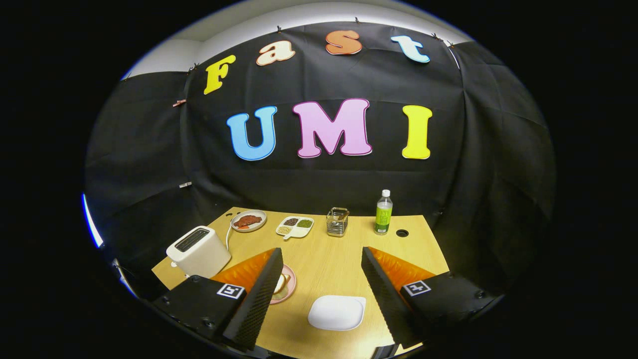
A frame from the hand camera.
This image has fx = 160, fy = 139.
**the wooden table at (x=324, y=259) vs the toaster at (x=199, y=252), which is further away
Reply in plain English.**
Between the wooden table at (x=324, y=259) and the toaster at (x=199, y=252), the object deeper in the scene is the wooden table.

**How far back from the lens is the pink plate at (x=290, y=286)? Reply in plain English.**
The camera sees the pink plate at (x=290, y=286) at a depth of 15 inches.

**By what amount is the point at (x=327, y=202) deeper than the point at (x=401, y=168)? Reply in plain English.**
From the viewpoint, the point at (x=327, y=202) is farther than the point at (x=401, y=168) by approximately 6 inches.

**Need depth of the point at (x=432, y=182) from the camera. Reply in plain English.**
As far as I can tell, the point at (x=432, y=182) is 28 inches from the camera.

